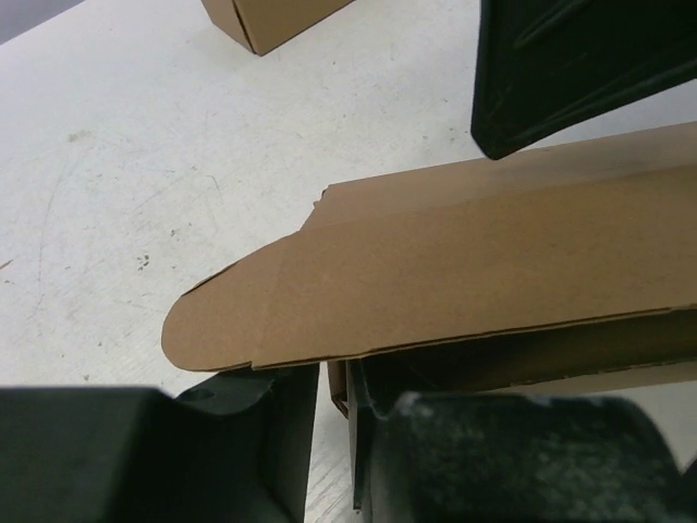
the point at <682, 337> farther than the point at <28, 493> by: 14.6 centimetres
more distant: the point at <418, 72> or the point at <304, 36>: the point at <304, 36>
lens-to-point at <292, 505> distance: 9.1 centimetres
